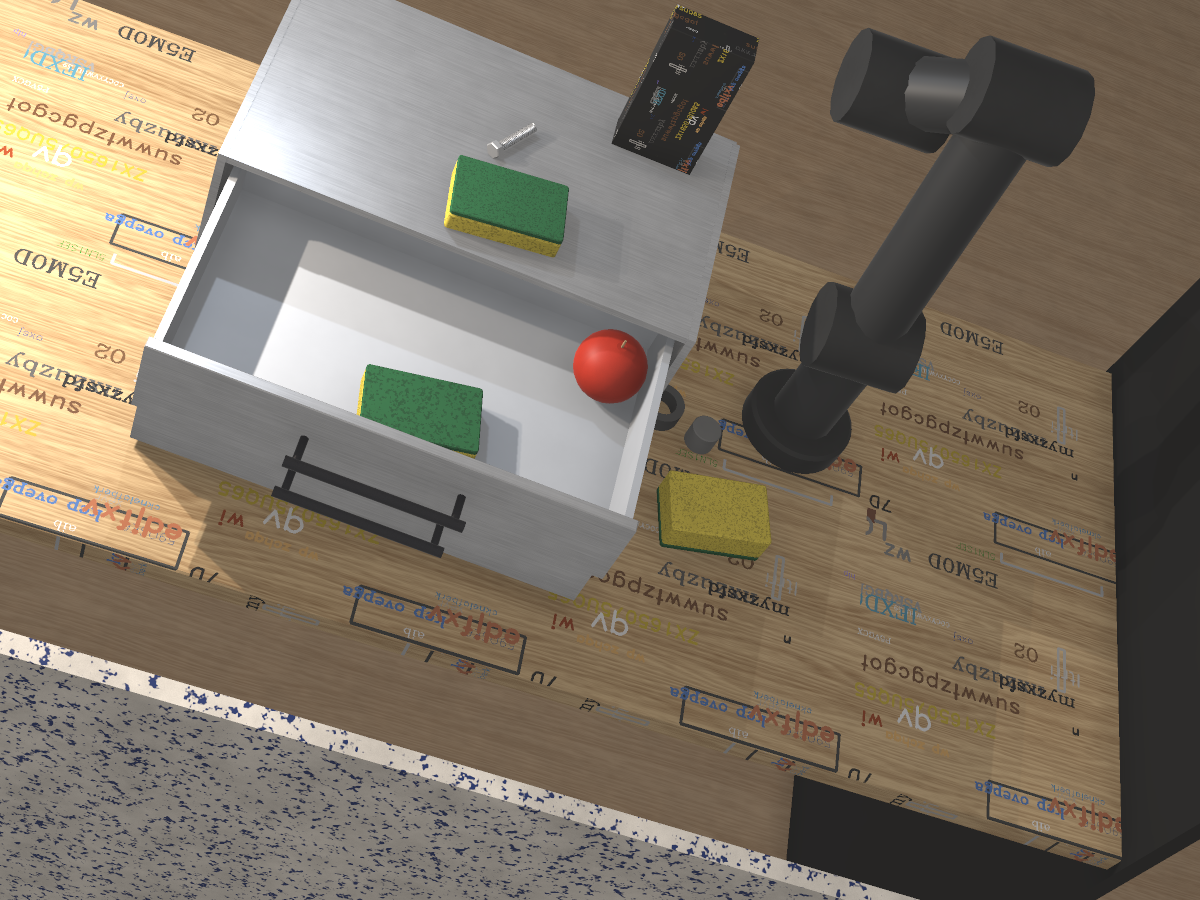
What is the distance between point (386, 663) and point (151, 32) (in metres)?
1.078

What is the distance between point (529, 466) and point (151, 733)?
43.9cm

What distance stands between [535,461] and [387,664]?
1.071m

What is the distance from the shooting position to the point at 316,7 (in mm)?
1799

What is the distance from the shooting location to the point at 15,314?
5.749ft

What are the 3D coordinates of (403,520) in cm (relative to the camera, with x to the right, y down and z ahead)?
(-18.9, 6.8, 173.0)

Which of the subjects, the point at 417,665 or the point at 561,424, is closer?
the point at 561,424

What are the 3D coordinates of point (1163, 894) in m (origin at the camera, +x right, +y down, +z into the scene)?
(0.931, 0.735, 2.967)

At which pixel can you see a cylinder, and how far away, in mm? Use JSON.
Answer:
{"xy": [702, 435], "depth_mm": 1924}

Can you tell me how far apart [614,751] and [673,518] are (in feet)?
3.305

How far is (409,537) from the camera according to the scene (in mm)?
1696

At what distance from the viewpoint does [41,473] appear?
1672 mm

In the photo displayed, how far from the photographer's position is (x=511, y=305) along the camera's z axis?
71.44 inches

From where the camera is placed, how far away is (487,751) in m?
2.693

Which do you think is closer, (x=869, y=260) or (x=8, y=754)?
(x=8, y=754)

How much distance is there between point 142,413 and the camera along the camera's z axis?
5.498 feet

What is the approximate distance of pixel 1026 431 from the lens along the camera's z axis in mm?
2129

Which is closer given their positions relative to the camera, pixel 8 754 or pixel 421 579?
pixel 8 754

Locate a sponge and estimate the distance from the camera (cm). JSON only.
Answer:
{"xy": [423, 407], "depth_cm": 167.8}
